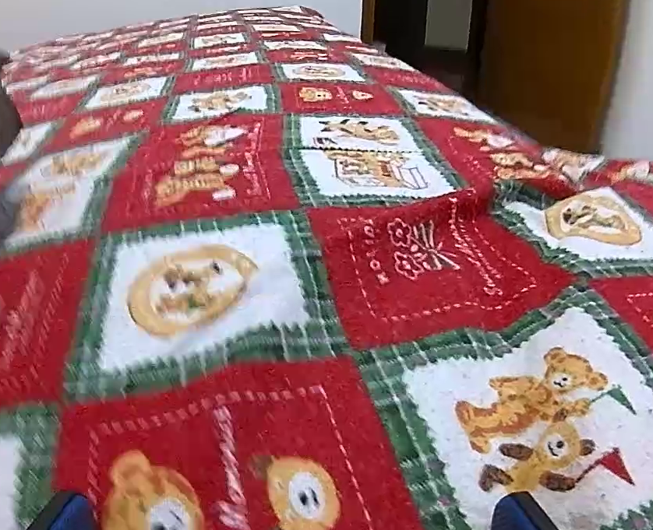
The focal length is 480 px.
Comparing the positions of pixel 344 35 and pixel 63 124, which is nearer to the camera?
pixel 63 124

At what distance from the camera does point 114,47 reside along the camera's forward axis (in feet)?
2.450

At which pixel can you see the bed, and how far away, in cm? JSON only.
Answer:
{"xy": [366, 303], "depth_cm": 16.8}

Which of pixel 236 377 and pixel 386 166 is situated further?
pixel 386 166

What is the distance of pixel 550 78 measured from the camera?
2.051 meters

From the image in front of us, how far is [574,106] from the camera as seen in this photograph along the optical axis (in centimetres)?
192.6

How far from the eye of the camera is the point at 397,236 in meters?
0.196

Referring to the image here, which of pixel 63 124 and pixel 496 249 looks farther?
pixel 63 124

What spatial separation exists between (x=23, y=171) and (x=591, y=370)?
34.1cm

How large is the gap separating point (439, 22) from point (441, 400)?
428.1 centimetres

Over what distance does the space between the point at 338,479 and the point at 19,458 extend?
0.307ft

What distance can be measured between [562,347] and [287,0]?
2279mm

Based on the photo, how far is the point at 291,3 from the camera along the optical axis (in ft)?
6.629

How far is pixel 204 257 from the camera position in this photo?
18.9 cm

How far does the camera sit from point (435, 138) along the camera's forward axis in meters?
0.322

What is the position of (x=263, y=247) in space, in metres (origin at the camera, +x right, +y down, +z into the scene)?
(-0.025, -0.007, 0.195)

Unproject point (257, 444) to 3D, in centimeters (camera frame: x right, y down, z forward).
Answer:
(-1.8, 4.7, 12.0)

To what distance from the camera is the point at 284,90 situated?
403mm
